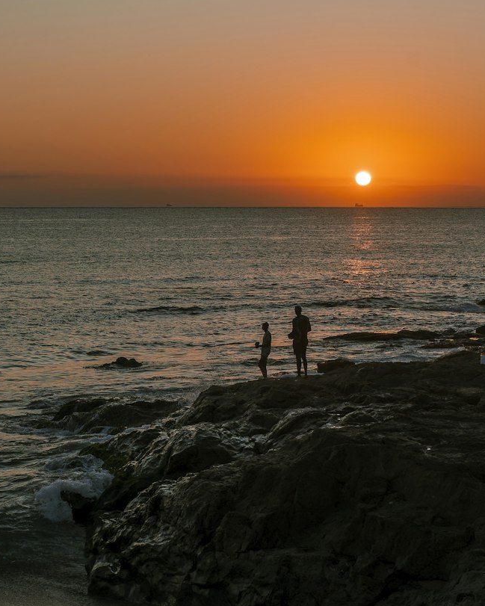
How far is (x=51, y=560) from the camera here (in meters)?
12.2

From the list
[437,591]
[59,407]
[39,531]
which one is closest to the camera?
[437,591]

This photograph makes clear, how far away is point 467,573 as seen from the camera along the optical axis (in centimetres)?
855

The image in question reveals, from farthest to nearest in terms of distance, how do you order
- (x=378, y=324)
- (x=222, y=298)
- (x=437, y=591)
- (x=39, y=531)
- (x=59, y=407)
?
1. (x=222, y=298)
2. (x=378, y=324)
3. (x=59, y=407)
4. (x=39, y=531)
5. (x=437, y=591)

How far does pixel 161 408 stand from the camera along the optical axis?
19866mm

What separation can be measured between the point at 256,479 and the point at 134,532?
195 centimetres

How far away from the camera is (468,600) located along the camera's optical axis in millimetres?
8235

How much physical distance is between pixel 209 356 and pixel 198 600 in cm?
2109

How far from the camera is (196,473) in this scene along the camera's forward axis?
11797 millimetres

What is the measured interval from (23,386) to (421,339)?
15183mm

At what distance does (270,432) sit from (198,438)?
1157mm

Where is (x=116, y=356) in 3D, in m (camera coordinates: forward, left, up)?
(30.99, 4.62, -1.95)

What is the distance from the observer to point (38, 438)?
63.1 feet

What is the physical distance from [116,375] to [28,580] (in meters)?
15.6

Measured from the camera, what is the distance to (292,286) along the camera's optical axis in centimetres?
6045

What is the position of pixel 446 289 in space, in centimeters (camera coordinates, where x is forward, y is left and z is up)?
(5684, -1366, 89)

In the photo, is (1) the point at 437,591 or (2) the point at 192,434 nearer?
(1) the point at 437,591

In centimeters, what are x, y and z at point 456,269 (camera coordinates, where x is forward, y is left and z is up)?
(7466, -1885, 294)

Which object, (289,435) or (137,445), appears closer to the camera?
(289,435)

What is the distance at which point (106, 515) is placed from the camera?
12.6 metres

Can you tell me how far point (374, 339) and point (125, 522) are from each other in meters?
22.3

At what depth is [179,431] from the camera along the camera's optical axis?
46.0 ft
